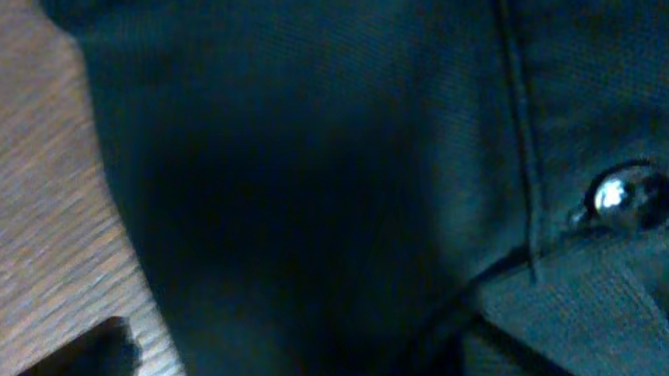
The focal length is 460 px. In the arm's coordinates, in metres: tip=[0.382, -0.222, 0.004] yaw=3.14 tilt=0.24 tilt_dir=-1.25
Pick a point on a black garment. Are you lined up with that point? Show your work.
Black garment: at (381, 88)
Spot straight below the gripper: (295, 336)
Gap right in the picture ≈ 0.016 m
Gap up in the picture ≈ 0.052 m
Picture right, in the arm's axes = (cos(yaw), sin(yaw)) = (cos(3.14), sin(3.14)) = (-1.000, 0.002)
Picture up, in the arm's axes = (-sin(yaw), cos(yaw)) = (-0.002, -1.000)
Move = gap right · picture right + gap up · picture up = 0.016 · (-1.000, 0.002) + 0.052 · (-0.002, -1.000) = (-0.016, -0.052) m
Target = tip + move = (0.382, -0.222) + (-0.016, -0.052) = (0.366, -0.274) m
Distance to move = √((-0.016)² + (-0.052)²) = 0.054 m
Lined up (within 0.02 m)? 0.054 ≥ 0.02, so no
